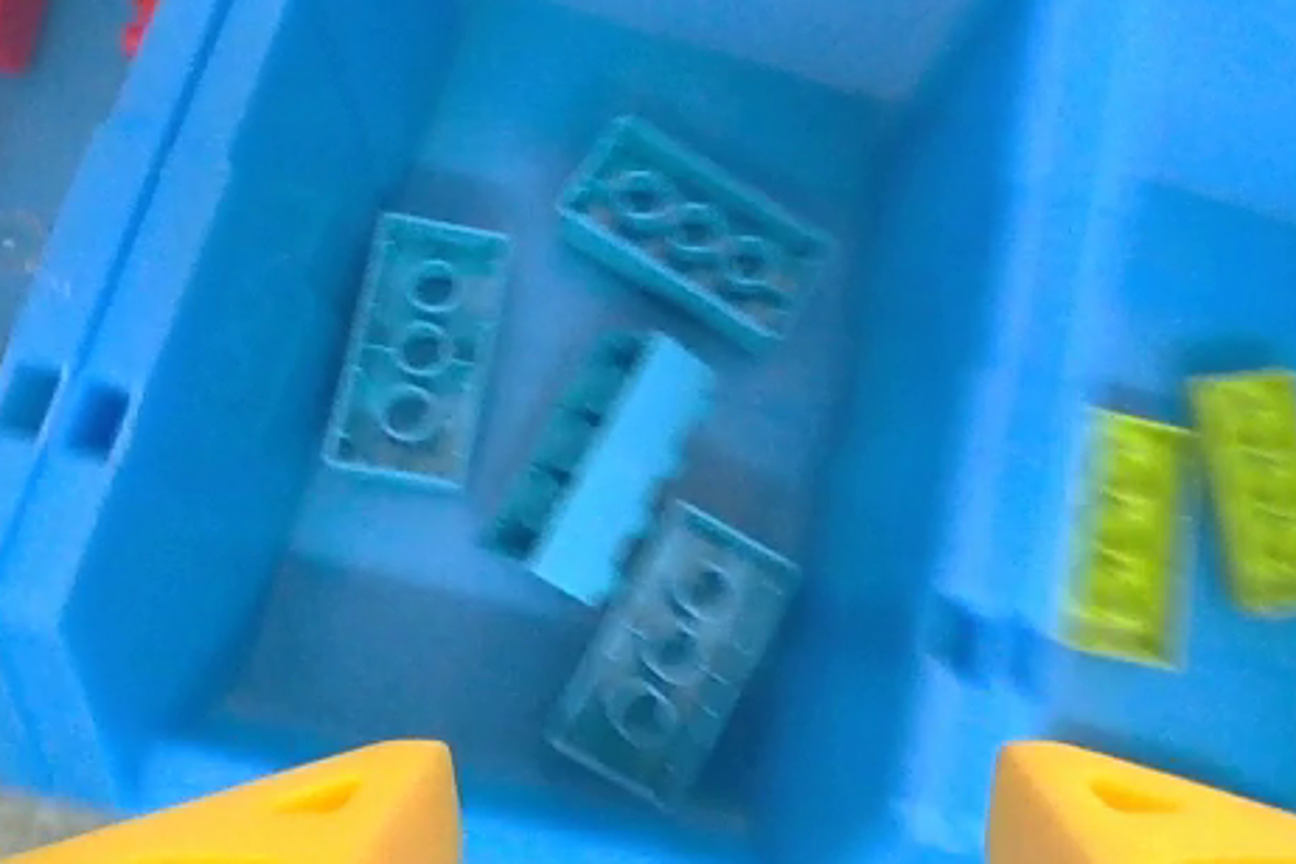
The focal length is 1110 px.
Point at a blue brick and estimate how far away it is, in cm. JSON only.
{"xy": [430, 304], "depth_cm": 27.0}
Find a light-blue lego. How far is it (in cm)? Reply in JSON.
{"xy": [685, 632], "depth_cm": 26.3}
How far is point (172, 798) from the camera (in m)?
0.210
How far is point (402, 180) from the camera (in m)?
0.291
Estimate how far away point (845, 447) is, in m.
0.274
